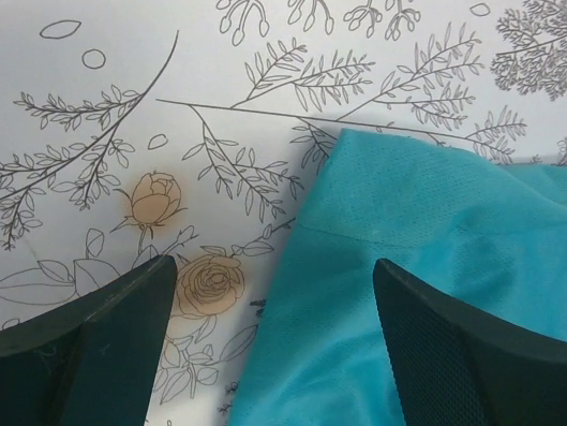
Question: If a curtain were drawn across the photo starting from the right edge, would the flowered table cover at column 144, row 106 be hidden before the centre is?
Answer: No.

Question: If the teal cloth at column 520, row 240 were pushed sideways toward the image's middle, would it go right or left?
Answer: Left.

Question: If a crop mistakenly cut the part of the flowered table cover at column 144, row 106 out of the photo, which half was kept, right or left?
Answer: Right.

